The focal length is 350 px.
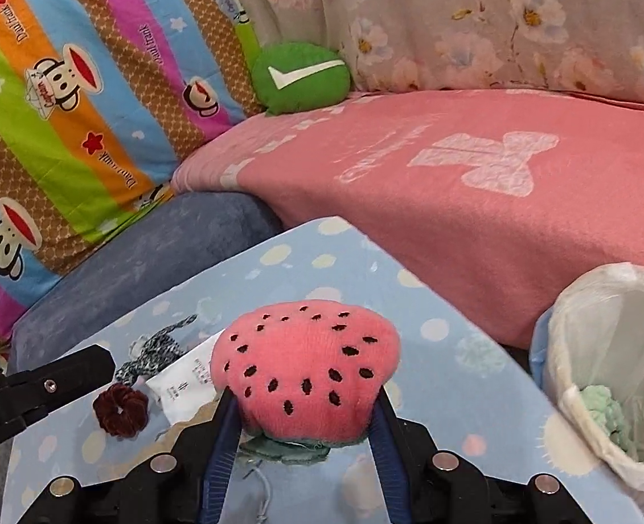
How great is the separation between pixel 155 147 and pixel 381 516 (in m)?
1.093

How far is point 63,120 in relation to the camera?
71.3cm

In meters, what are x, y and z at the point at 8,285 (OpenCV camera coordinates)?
(-0.855, 0.028, 0.682)

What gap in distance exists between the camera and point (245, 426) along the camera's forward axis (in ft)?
0.352

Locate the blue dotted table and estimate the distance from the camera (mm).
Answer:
(444, 439), 237 mm

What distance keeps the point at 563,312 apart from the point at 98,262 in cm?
102.3

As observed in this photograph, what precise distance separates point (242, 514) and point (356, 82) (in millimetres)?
1326

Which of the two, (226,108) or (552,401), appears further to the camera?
(226,108)

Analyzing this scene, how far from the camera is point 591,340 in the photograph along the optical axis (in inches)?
12.64

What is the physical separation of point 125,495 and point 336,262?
42.6cm

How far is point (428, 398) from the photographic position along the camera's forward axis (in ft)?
0.891

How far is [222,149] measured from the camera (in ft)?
3.379

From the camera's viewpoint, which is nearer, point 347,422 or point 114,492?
point 114,492

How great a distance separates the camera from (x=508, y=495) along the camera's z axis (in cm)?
6.5

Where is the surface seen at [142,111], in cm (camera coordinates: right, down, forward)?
(-52.5, -47.1, 89.7)

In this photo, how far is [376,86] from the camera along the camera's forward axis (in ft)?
3.811

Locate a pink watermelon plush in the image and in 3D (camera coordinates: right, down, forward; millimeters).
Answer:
(305, 370), at (-5, 33, 105)

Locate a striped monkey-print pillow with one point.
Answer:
(17, 97)

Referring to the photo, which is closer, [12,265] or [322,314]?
[322,314]

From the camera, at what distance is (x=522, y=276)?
411 millimetres
